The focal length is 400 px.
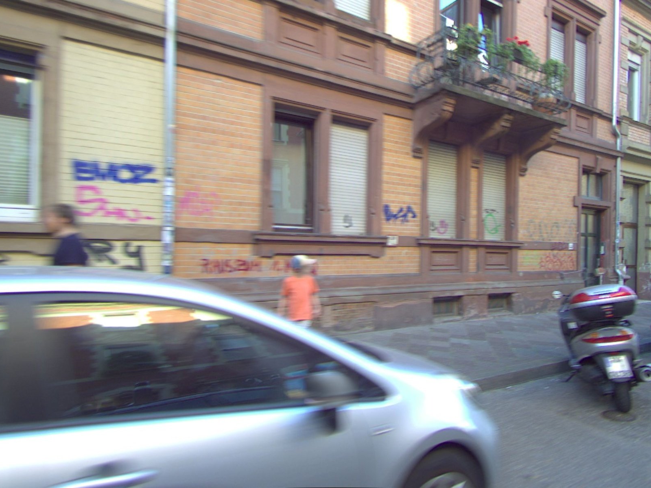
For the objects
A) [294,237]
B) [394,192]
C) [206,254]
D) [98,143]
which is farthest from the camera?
[394,192]

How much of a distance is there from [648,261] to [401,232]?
31.9 ft

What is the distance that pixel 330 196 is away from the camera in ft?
21.8

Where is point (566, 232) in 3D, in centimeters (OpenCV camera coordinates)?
(604, -27, 984)

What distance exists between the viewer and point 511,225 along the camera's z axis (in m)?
8.74

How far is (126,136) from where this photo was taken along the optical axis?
5053mm

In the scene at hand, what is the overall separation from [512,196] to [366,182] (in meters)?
3.88

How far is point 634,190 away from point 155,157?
44.7ft

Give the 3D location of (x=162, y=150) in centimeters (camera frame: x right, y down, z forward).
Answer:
(-210, -116, 524)

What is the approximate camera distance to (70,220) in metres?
3.44

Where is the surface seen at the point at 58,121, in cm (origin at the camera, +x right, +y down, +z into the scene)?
(-304, -134, 469)

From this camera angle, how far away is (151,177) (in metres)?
5.20

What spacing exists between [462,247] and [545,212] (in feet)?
9.80

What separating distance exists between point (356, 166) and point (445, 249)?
8.09 ft

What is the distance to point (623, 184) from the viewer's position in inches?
463

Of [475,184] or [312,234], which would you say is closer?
[312,234]

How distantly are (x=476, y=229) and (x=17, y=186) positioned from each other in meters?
7.53

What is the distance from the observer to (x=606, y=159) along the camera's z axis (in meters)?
10.6

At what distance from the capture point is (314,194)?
6.52 metres

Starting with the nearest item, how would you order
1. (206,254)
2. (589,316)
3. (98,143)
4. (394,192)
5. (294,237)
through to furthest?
1. (589,316)
2. (98,143)
3. (206,254)
4. (294,237)
5. (394,192)

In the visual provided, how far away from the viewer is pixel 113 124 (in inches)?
196

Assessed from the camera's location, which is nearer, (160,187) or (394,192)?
(160,187)
